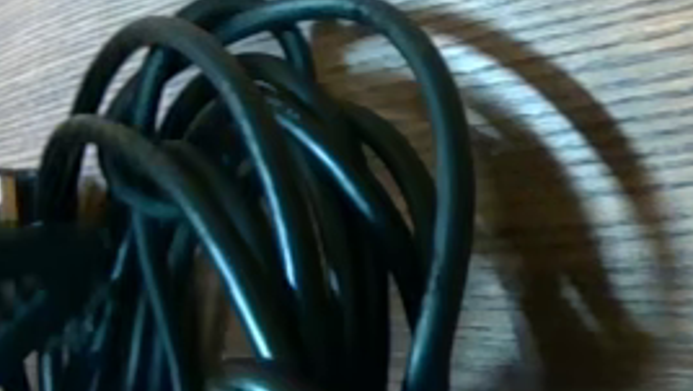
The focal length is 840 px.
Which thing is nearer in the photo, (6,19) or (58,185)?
(58,185)

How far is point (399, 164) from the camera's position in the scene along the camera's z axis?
0.145 meters

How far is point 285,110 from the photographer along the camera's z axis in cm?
15.0

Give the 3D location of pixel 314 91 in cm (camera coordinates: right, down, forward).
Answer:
(-0.5, -1.8, 15.2)

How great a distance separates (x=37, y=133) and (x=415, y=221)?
0.519ft

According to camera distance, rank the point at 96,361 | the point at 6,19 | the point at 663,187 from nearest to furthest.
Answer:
1. the point at 663,187
2. the point at 96,361
3. the point at 6,19

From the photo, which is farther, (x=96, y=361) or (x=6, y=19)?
(x=6, y=19)

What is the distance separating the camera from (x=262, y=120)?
13.5 centimetres

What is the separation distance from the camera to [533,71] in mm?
142

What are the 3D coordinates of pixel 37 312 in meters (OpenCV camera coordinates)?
(-0.066, 0.025, 0.201)

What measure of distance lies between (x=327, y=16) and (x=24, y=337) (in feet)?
0.329

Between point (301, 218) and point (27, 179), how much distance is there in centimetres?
12.8

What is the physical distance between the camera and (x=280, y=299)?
127 millimetres

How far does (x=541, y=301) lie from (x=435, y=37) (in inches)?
2.14

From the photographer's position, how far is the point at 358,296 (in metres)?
0.138

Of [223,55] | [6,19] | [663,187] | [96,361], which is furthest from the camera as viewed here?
[6,19]

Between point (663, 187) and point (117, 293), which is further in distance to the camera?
point (117, 293)

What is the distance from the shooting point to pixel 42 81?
26.2cm

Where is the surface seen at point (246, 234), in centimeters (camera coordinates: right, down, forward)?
(-1.5, 0.6, 13.6)

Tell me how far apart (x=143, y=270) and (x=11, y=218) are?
0.054 m

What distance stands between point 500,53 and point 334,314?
55 millimetres

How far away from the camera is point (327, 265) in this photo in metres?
0.139

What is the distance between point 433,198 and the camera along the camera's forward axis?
0.458ft
